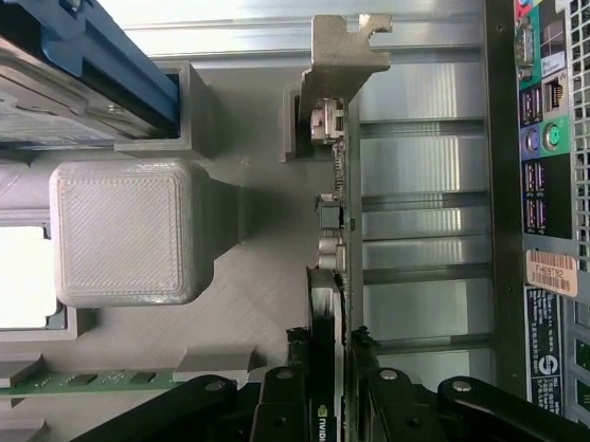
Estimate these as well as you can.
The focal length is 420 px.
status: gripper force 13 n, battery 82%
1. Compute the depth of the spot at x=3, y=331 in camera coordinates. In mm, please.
210 mm
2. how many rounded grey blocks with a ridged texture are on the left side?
there's one rounded grey block on the left.
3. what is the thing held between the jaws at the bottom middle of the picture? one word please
gpu
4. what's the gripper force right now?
the gripper force is 13 n.
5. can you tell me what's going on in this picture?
a black gripper is holding a graphics card upright over a grey fixture, with computer parts around it and the back panel of a computer on the right.
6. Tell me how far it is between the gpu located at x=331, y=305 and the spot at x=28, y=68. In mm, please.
106 mm
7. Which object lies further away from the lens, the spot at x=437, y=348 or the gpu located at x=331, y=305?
The spot at x=437, y=348
